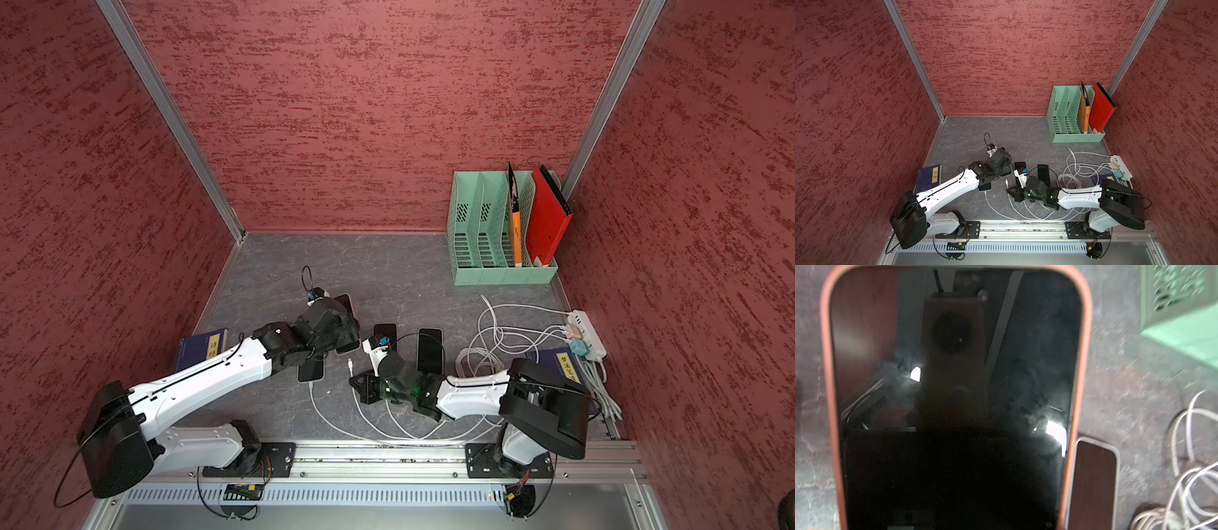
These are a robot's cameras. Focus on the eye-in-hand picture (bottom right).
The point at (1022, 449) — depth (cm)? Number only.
8.3
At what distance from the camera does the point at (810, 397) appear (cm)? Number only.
17.1
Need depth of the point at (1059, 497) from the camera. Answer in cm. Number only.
8.8
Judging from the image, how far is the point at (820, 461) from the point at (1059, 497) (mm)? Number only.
181
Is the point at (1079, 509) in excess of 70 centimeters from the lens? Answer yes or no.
no
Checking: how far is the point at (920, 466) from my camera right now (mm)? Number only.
75
